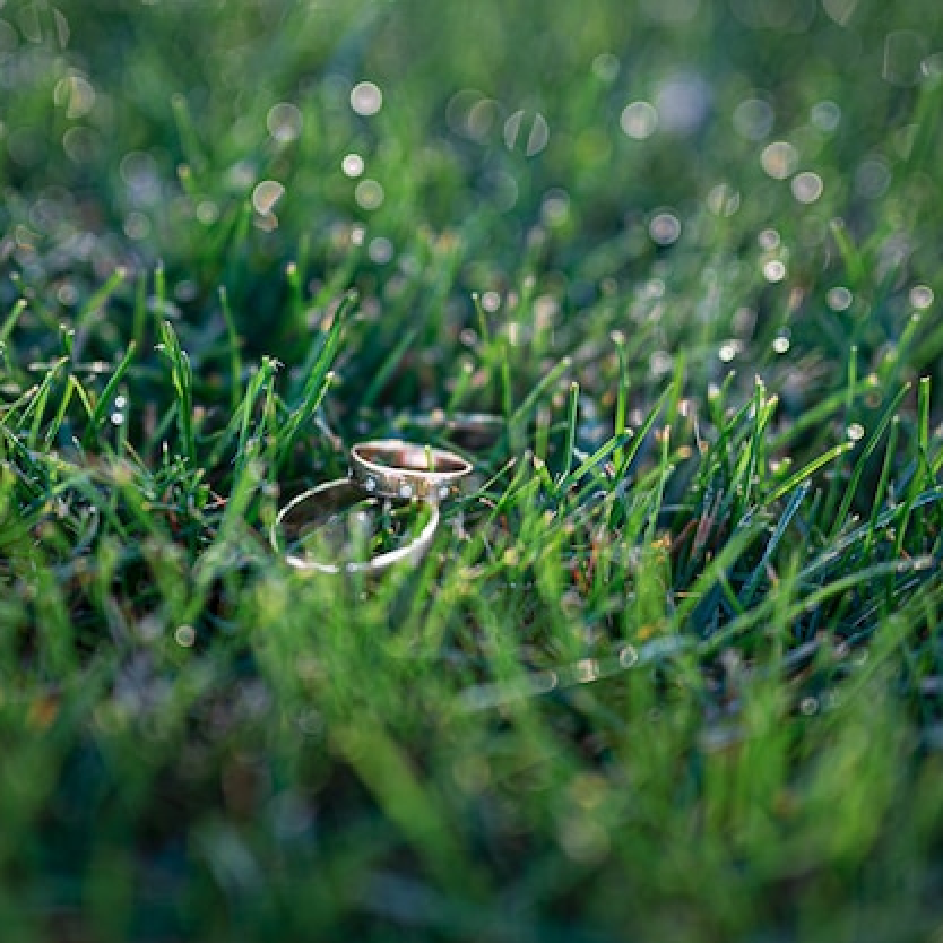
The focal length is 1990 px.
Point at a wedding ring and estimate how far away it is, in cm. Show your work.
Location: (333, 507)
Opposite edges: (274, 521), (433, 537)
Size in the image = √((433 − 274)² + (537 − 521)²) = 160 px
Real size ≈ 2.2 cm
Distance = focal length × real size ÷ size in the image = 1990 × 2.2 ÷ 160 = 27.4 cm
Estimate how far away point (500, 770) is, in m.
0.232
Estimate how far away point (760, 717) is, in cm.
22.8
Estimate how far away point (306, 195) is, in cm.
33.1
